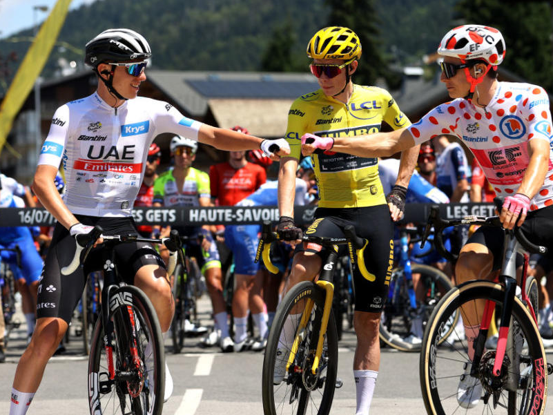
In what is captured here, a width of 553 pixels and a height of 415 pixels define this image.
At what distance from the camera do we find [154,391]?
5399 mm

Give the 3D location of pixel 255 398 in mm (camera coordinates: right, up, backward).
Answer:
(-164, -1458, -8030)

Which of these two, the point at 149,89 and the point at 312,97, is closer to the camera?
the point at 312,97

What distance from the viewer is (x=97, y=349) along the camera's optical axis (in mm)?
5577

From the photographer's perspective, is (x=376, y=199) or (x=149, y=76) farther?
(x=149, y=76)

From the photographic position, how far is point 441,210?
11.9 metres

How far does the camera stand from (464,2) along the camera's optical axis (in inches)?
3131

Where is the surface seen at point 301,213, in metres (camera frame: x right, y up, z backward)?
(0.29, -0.07, -12.18)

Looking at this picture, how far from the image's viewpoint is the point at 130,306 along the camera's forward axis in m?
5.52

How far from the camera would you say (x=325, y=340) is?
598 cm

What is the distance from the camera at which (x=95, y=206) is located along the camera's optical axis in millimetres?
5930

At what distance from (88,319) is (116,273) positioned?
6.73 meters

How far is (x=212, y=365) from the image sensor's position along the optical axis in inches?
403

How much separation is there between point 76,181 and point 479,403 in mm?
2838

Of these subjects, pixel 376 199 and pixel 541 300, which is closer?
pixel 376 199

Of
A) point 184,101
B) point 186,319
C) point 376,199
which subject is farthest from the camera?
point 184,101

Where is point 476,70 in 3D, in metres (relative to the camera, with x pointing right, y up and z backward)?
(1.13, 0.78, -5.95)

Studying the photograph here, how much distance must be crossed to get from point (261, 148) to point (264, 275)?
641cm

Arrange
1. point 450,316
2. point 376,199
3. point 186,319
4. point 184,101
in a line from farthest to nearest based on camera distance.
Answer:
point 184,101, point 186,319, point 376,199, point 450,316

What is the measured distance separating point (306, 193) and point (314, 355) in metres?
7.30

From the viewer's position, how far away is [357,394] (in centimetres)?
628

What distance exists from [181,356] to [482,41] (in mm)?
6151

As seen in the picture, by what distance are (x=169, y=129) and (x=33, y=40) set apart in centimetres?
1512
